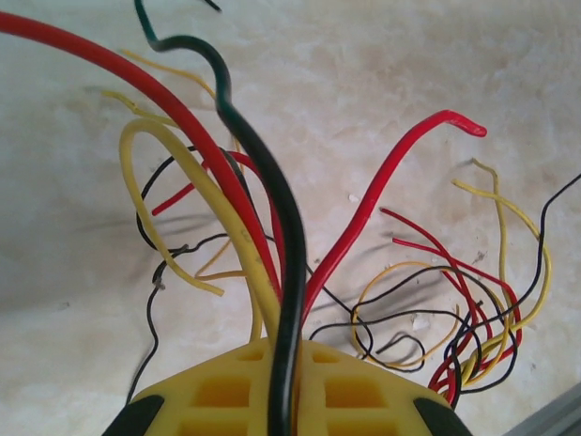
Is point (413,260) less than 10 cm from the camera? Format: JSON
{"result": false}
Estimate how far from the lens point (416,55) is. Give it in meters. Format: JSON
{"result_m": 0.296}
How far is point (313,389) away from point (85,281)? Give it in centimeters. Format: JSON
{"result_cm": 15.5}
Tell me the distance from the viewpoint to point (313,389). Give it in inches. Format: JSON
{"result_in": 2.6}
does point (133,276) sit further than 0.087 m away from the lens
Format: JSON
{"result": true}
